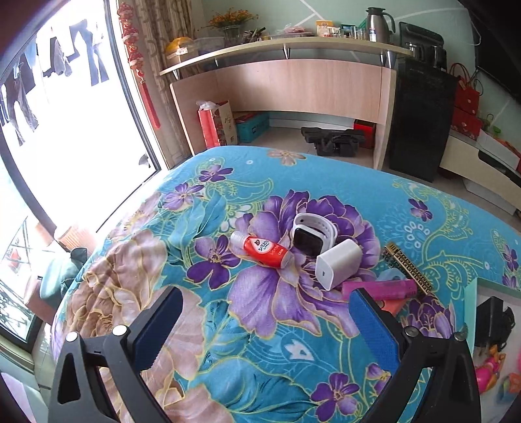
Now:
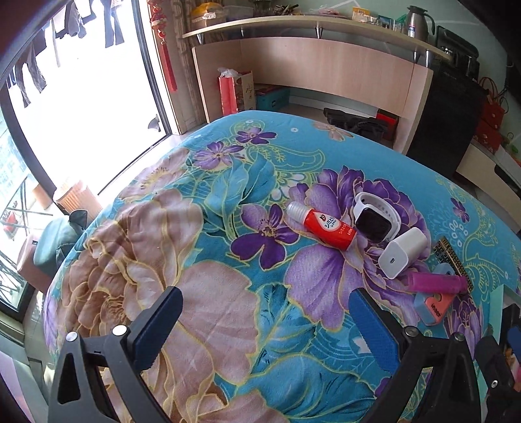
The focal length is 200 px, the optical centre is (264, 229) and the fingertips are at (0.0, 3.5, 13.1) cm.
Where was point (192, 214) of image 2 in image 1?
[159, 249]
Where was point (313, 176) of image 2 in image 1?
[259, 205]
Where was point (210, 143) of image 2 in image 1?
[177, 185]
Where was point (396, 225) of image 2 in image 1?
[328, 240]
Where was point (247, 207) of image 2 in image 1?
[199, 240]
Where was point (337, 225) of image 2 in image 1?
[269, 248]
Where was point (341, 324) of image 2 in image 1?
[274, 333]
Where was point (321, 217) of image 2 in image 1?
[255, 242]
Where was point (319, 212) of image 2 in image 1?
[255, 238]
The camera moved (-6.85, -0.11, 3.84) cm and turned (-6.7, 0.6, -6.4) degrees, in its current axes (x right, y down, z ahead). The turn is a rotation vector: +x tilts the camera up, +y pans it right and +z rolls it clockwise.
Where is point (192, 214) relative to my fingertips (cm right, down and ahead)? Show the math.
Match in image 1: (159, 249)
Lens distortion: too large to triangulate
Estimated depth ≈ 20.6 cm
Right of the camera ≈ -7.7 cm
Down from the camera ≈ -1.6 cm
Offset = (right, down, depth) − fingertips = (-7.7, -1.6, 20.6) − (0.0, 3.5, 13.1) = (-7.7, -5.1, 7.5) cm
Between the fingers? no
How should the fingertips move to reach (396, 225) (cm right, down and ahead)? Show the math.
Match in image 1: (328, 240)
Lens distortion: too large to triangulate
Estimated depth ≈ 17.3 cm
Right of the camera ≈ 13.5 cm
Down from the camera ≈ -0.4 cm
Offset = (right, down, depth) − fingertips = (13.5, -0.4, 17.3) − (0.0, 3.5, 13.1) = (13.5, -3.9, 4.2) cm
Between the fingers? no
